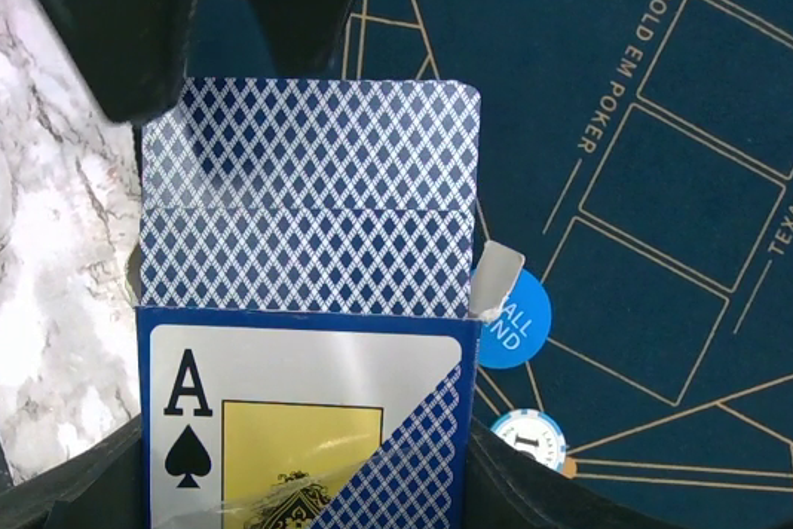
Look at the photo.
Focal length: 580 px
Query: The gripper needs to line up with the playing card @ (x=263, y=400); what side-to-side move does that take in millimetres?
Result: 8 mm to the left
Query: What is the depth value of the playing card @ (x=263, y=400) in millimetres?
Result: 112 mm
